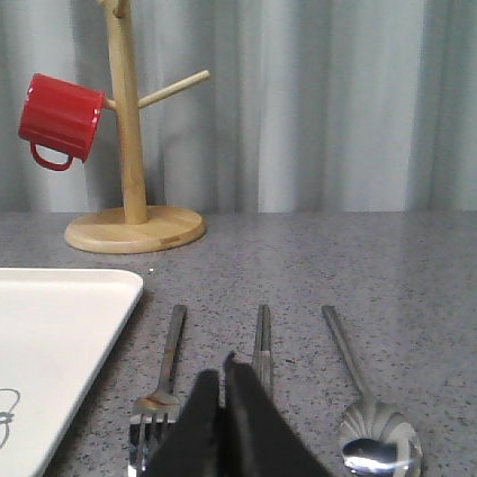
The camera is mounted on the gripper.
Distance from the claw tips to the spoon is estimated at 16.5 cm.
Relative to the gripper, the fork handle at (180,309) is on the left.
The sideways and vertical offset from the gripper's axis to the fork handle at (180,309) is 3.1 cm left and 11.0 cm down.
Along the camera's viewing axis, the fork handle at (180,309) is 41.1 cm out.
